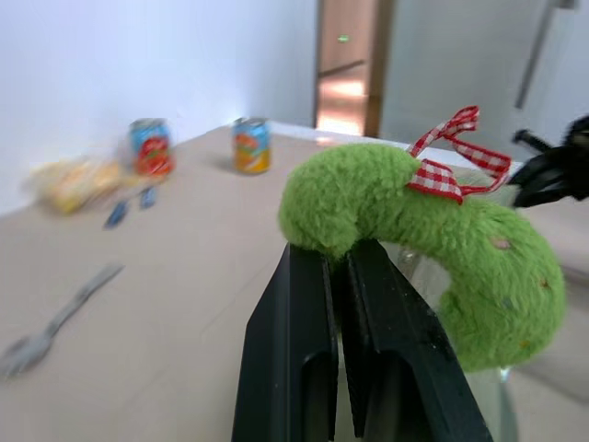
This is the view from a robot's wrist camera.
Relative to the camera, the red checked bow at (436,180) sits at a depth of 0.083m.
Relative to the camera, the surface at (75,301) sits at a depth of 0.352m.
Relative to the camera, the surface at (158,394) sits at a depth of 0.272m.
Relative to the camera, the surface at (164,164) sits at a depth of 0.606m.
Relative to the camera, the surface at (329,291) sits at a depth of 0.068m.
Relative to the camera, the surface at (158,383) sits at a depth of 0.280m.
